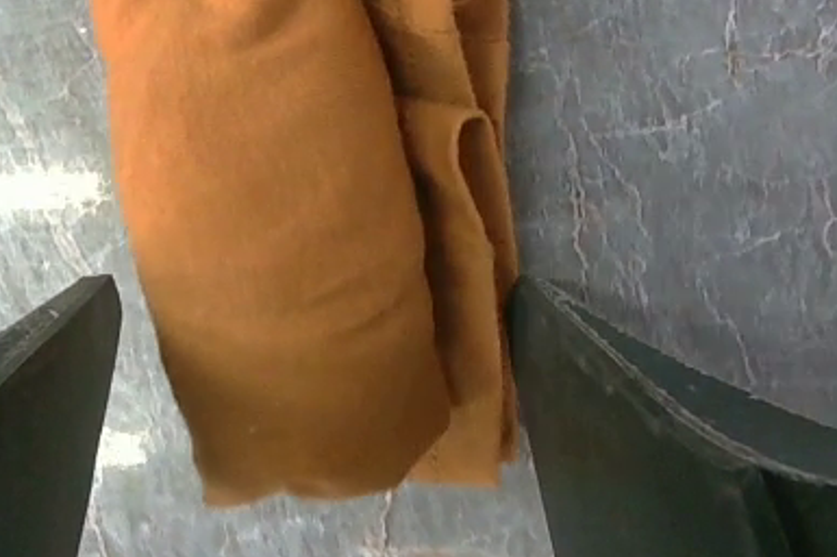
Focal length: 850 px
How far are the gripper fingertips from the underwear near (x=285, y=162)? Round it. ~4 cm
